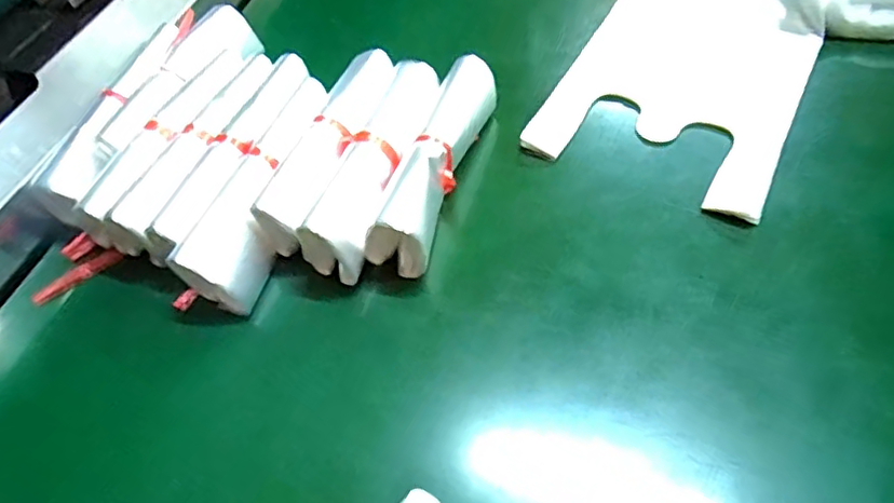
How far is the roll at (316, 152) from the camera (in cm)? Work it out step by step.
Endpoints: (379, 49), (269, 243)
True size ≈ 18.8 cm
Size in the image = √((379 - 269)² + (243 - 49)²) = 223 px
Focal length ≈ 640 px
Distance = focal length · true size / size in the image = 640 · 18.8 / 223 = 54.0 cm
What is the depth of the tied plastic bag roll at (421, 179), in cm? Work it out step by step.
Endpoints: (487, 64), (398, 275)
True size ≈ 18.9 cm
Size in the image = √((487 - 398)² + (275 - 64)²) = 229 px
Distance = focal length · true size / size in the image = 640 · 18.9 / 229 = 52.8 cm
